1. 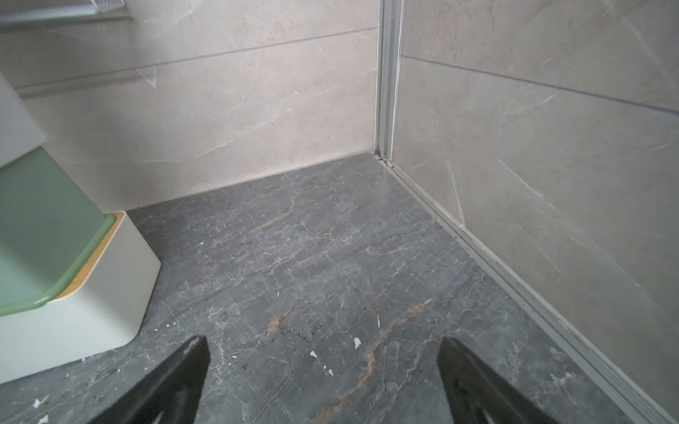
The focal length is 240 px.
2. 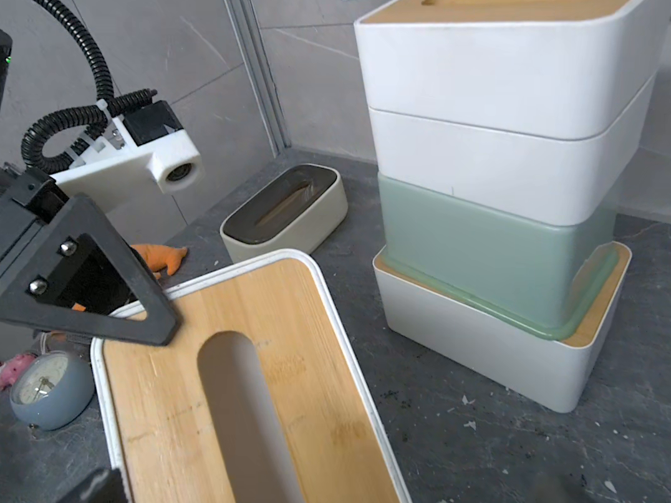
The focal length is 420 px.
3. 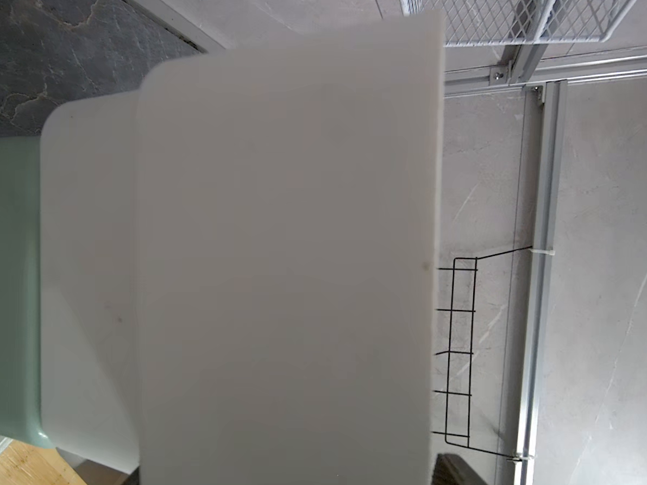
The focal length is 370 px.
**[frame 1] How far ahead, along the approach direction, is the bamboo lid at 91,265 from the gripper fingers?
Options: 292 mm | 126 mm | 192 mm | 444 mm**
126 mm

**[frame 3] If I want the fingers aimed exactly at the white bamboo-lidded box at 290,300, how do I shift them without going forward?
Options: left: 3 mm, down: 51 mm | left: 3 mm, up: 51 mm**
left: 3 mm, up: 51 mm

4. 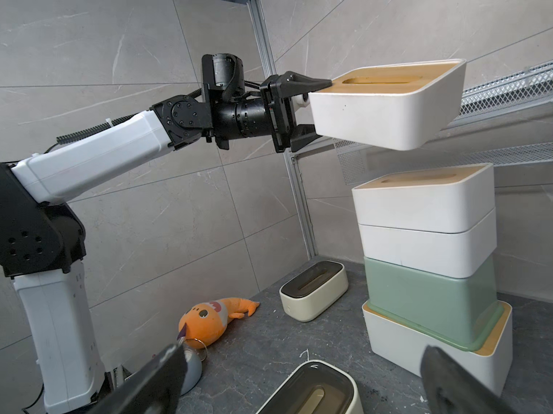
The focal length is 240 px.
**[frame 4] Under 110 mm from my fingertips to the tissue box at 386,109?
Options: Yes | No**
No

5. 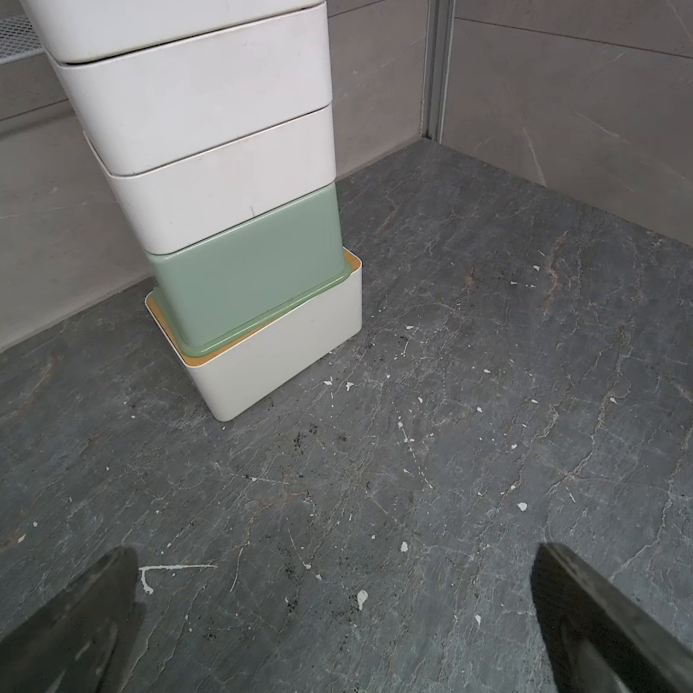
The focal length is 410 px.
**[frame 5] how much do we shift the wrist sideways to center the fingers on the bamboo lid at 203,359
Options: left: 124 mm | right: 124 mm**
left: 124 mm

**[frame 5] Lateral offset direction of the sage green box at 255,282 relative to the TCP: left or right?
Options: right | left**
left

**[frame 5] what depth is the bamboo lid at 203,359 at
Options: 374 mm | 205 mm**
374 mm

